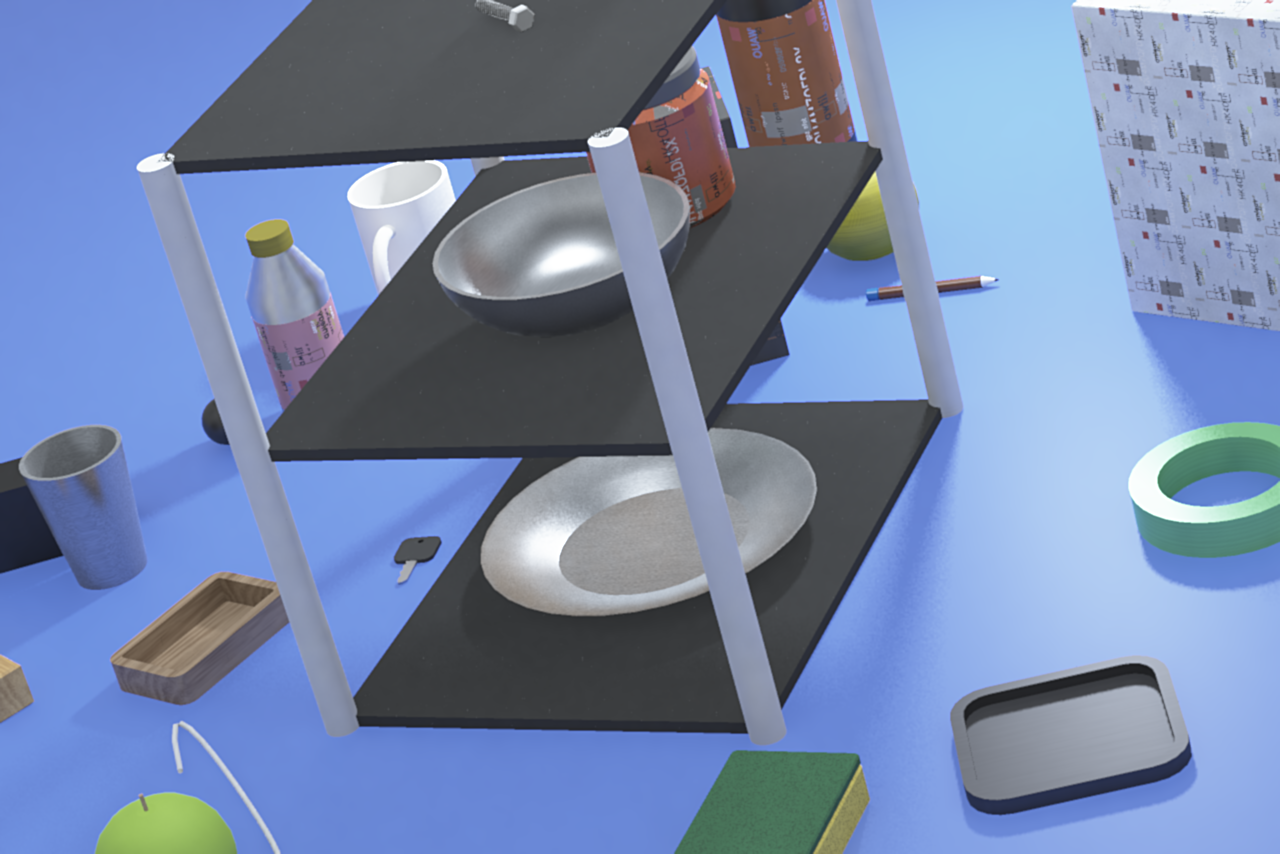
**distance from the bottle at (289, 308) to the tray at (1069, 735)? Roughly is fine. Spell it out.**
Seventy-one centimetres.

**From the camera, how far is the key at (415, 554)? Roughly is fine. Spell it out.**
Two hundred thirty-three centimetres.

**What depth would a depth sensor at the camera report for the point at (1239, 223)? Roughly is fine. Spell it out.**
Two hundred thirty centimetres.

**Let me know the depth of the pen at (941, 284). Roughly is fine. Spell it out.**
Two hundred forty-seven centimetres.

